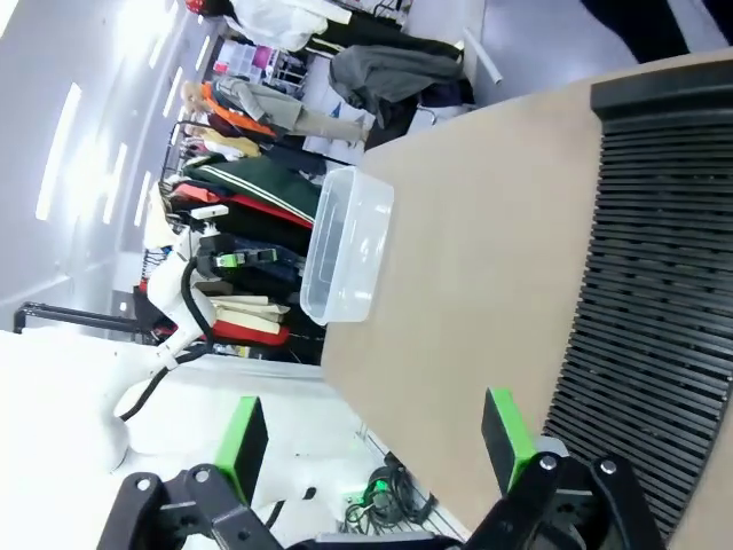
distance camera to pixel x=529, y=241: 0.48 meters
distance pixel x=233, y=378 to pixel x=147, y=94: 4.88 meters
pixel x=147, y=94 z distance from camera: 4.86 meters
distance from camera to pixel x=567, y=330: 0.40 meters
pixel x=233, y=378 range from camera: 2.07 meters
